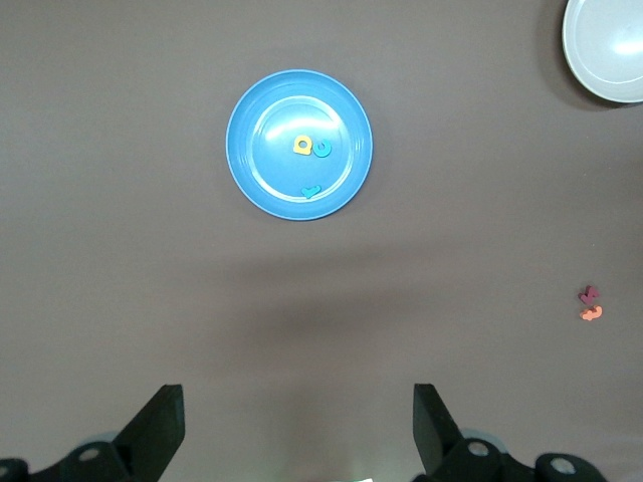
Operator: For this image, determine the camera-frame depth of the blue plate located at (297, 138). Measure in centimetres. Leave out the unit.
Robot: 53.5
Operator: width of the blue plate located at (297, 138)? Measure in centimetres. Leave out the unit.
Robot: 19.7
